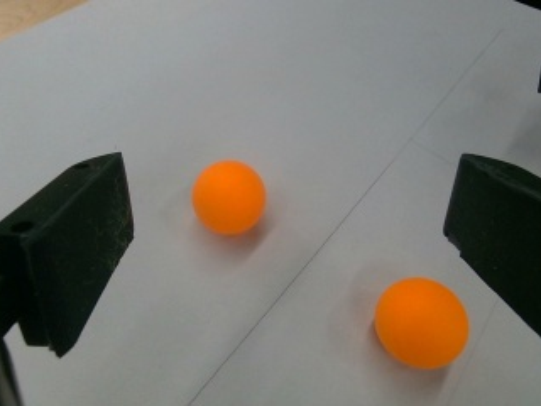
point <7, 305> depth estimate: 0.063 m
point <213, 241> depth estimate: 0.208 m
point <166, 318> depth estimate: 0.183 m
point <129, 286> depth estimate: 0.190 m
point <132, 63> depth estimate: 0.284 m
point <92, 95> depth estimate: 0.262 m
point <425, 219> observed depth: 0.227 m
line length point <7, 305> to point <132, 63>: 0.262 m
